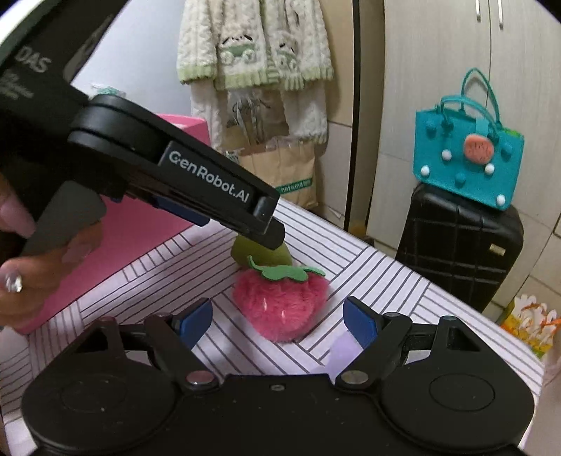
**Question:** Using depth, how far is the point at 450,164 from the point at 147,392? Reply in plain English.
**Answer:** The distance of the point at 450,164 from the point at 147,392 is about 696mm.

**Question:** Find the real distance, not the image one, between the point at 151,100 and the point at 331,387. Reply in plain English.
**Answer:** From the point at 151,100 to the point at 331,387 it is 1441mm.

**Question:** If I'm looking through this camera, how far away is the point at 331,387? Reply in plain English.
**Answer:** Measured from the camera, the point at 331,387 is 57mm away.

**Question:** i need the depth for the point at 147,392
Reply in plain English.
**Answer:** The z-distance from the camera to the point at 147,392 is 50mm.

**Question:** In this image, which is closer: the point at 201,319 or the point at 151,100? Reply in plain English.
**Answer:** In this photo, of the point at 201,319 and the point at 151,100, the one closer to the camera is the point at 201,319.

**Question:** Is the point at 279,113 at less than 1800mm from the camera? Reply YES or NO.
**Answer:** YES

